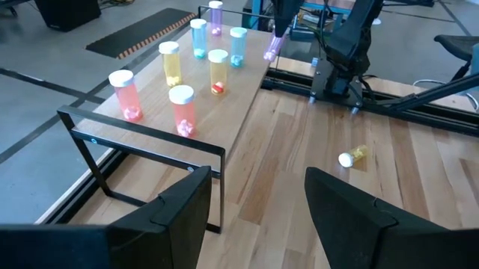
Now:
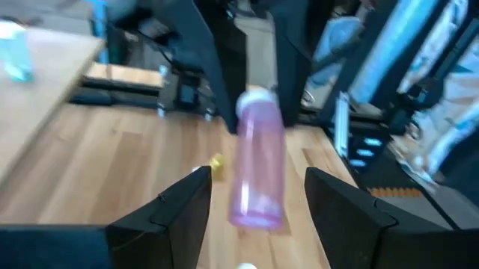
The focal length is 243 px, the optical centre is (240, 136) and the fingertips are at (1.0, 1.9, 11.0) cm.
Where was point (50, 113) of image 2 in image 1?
[254, 95]
